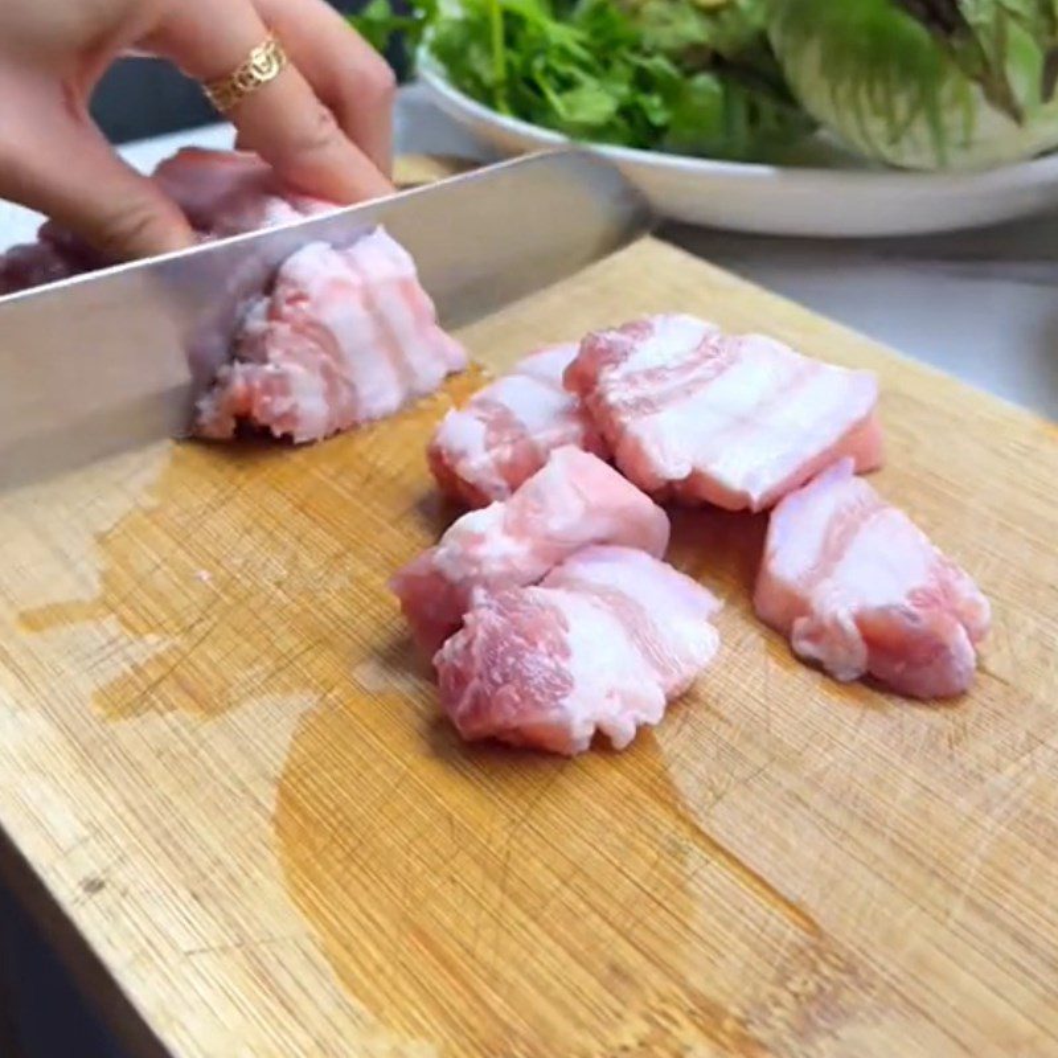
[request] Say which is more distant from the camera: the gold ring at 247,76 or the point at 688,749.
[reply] The gold ring at 247,76
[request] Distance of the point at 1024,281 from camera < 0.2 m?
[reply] No
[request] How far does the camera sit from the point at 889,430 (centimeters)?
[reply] 49.2 cm
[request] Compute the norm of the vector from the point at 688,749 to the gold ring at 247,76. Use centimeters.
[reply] 18.5 cm
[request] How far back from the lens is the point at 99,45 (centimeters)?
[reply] 48.8 cm
